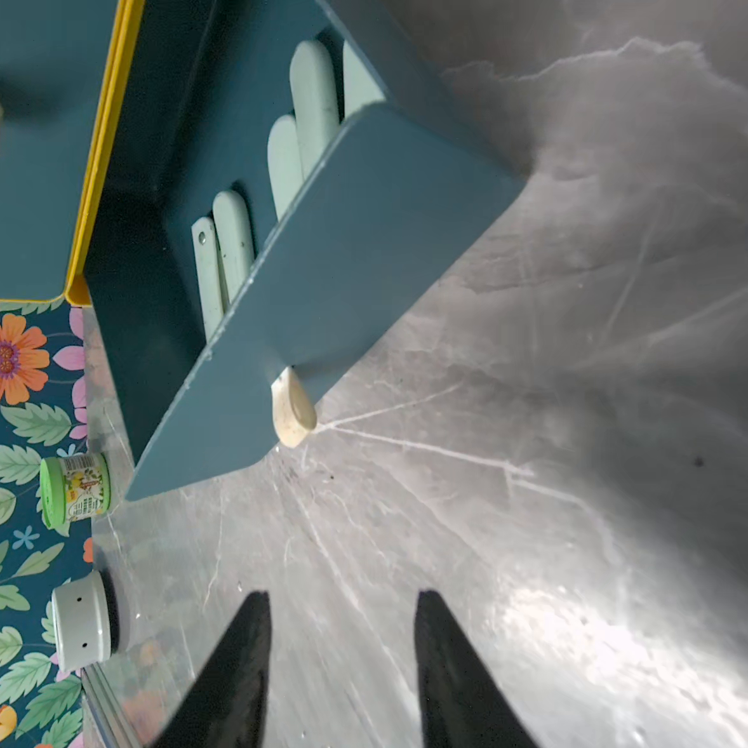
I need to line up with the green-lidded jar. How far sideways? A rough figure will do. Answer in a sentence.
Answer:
For the fingers to line up with the green-lidded jar, the hand should shift 26 centimetres left.
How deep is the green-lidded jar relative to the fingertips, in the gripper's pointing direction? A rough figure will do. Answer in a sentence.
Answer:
Along the gripper's pointing direction, the green-lidded jar lies ahead of the fingertips by 28 centimetres.
